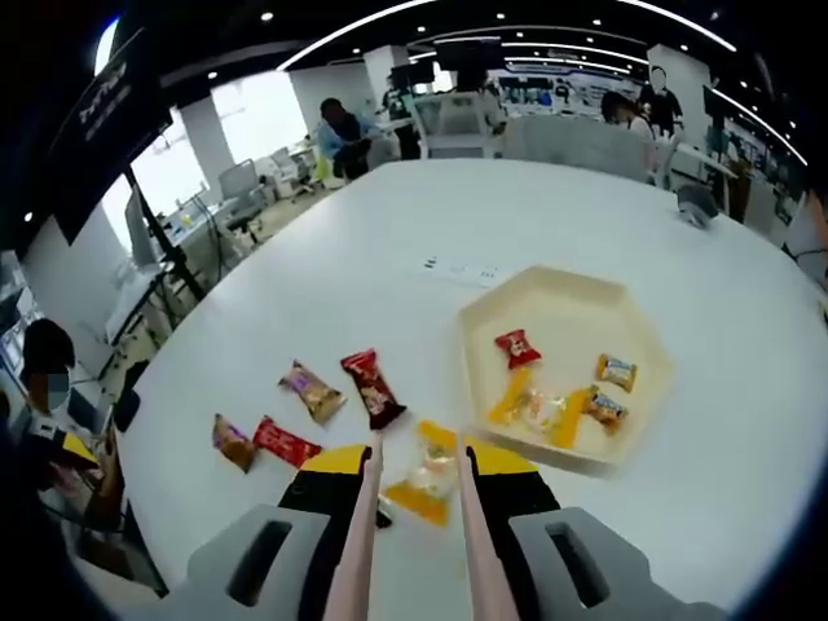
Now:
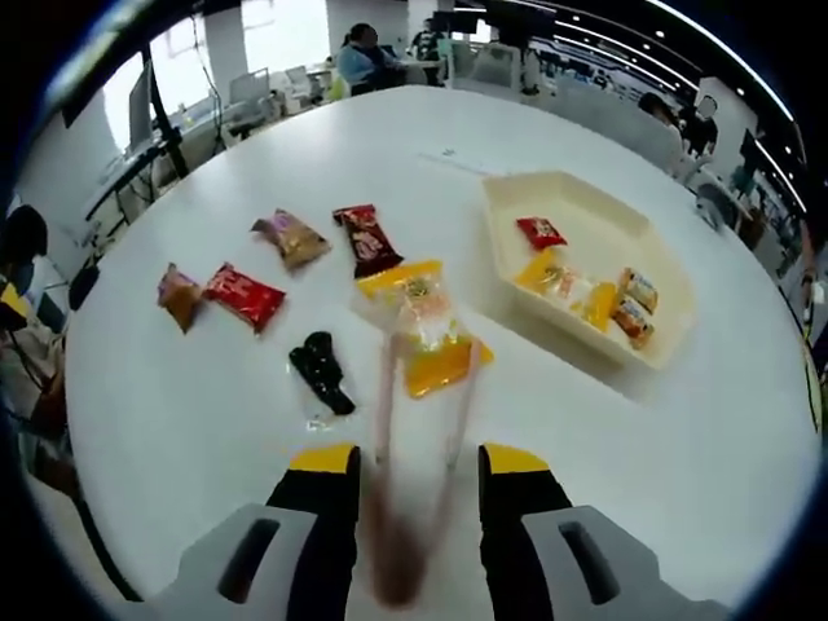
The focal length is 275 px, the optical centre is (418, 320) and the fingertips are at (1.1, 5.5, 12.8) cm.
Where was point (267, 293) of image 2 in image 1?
[306, 447]
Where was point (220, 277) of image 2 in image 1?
[264, 431]
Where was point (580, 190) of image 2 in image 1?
[553, 279]
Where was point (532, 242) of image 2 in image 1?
[509, 360]
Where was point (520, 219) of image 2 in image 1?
[498, 337]
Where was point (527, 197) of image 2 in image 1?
[503, 304]
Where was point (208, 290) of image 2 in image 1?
[258, 442]
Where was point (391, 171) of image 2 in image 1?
[383, 300]
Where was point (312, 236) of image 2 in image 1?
[329, 392]
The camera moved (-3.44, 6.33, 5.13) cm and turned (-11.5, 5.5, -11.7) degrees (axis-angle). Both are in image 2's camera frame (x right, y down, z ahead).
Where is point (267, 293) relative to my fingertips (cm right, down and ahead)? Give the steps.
In image 1: (306, 447)
Lens distortion: too large to triangulate
Depth by eye ≈ 16.0 cm
Right of the camera ≈ -10.0 cm
Down from the camera ≈ -1.8 cm
From the fingertips = (right, down, depth) - fingertips = (-10.0, -1.8, 16.0) - (1.1, 5.5, 12.8) = (-11.1, -7.3, 3.2) cm
Between the fingers? no
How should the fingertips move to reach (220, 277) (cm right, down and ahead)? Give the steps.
In image 1: (264, 431)
Lens distortion: too large to triangulate
Depth by eye ≈ 17.1 cm
Right of the camera ≈ -15.4 cm
Down from the camera ≈ -3.4 cm
From the fingertips = (right, down, depth) - fingertips = (-15.4, -3.4, 17.1) - (1.1, 5.5, 12.8) = (-16.5, -8.9, 4.3) cm
Between the fingers? no
